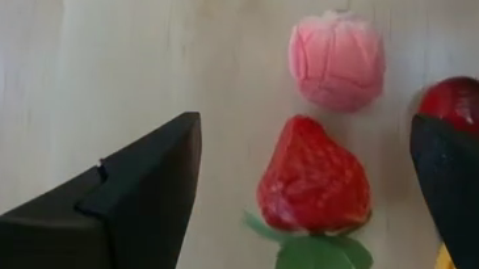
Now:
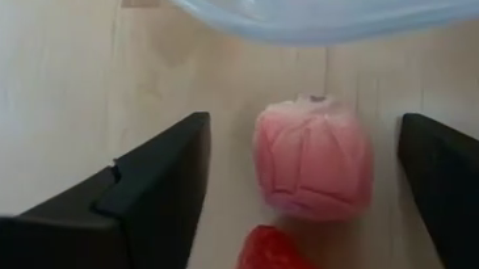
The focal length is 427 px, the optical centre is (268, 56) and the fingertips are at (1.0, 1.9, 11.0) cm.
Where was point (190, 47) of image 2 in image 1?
out of view
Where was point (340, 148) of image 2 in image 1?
[358, 45]
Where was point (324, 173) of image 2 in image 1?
[346, 64]
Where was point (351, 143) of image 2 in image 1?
[367, 41]
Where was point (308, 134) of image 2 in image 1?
[334, 34]
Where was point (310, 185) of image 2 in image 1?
[334, 73]
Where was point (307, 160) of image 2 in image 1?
[333, 54]
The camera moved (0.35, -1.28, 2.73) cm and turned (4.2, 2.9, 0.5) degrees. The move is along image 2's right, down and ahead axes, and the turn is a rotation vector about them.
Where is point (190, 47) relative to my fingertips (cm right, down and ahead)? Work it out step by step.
Match in image 1: out of view, so can't triangulate
Depth ≈ 12.1 cm
Right of the camera = (x − centre x) × depth ÷ focal length = (190 − 268) × 12.1 ÷ 427 = -2.2 cm
Down from the camera = (y − centre y) × depth ÷ focal length = (47 − 56) × 12.1 ÷ 427 = -0.3 cm
Offset = (right, down, depth) − fingertips = (-2.2, -0.3, 12.1) − (1.0, 1.9, 11.0) = (-3.2, -2.2, 1.1) cm
Would the fingertips close on that exact spot? no
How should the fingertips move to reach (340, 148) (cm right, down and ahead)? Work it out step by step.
Match in image 1: (358, 45)
Lens distortion: small
Corrected for the turn = (358, 45) rotated by (-4.2, -2.9, -0.5) degrees = (336, 76)
Parallax in y = 76 − 148 = -72 px
Pixels from centre = 76 − 56 = 20 px
Depth = (focal length × move down − pixels from centre × move ahead) ÷ parallax = (427 × (-1.28) − 20 × 2.73) ÷ (-72) = (-546.56 − 54.6) ÷ (-72) = -601.16 ÷ (-72) = 8.3 cm
Right of the camera = (x − centre x) × depth ÷ focal length = (340 − 268) × 8.3 ÷ 427 = 1.4 cm
Down from the camera = (y − centre y) × depth ÷ focal length = (148 − 56) × 8.3 ÷ 427 = 1.8 cm
Offset = (right, down, depth) − fingertips = (1.4, 1.8, 8.3) − (1.0, 1.9, 11.0) = (0.4, -0.1, -2.7) cm
Would the fingertips close on that exact spot? yes
